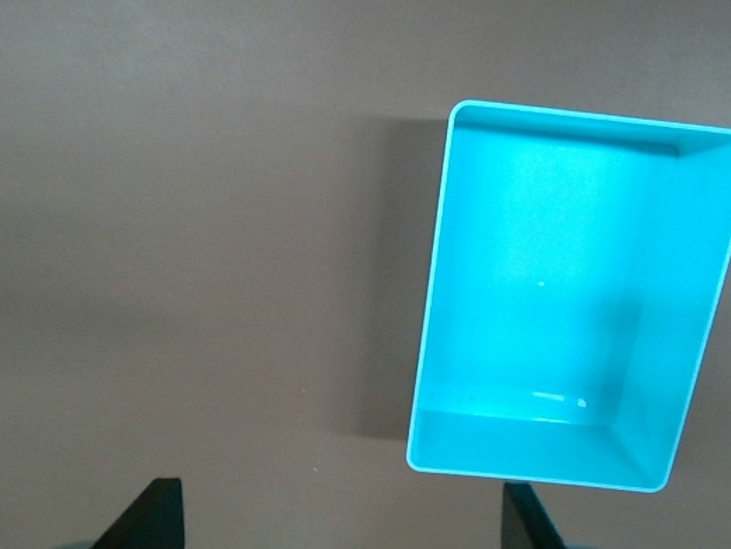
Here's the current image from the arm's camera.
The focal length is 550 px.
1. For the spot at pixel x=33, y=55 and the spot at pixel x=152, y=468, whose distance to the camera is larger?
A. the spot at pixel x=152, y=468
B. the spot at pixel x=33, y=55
A. the spot at pixel x=152, y=468
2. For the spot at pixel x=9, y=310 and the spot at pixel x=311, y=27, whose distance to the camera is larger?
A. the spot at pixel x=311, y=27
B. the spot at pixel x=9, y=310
B. the spot at pixel x=9, y=310
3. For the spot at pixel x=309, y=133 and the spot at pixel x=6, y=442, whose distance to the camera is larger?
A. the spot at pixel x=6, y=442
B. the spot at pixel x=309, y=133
A. the spot at pixel x=6, y=442
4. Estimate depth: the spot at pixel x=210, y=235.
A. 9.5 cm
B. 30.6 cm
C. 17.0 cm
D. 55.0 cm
D. 55.0 cm
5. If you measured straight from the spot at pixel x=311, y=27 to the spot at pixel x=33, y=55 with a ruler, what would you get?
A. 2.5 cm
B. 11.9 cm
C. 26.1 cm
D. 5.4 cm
C. 26.1 cm
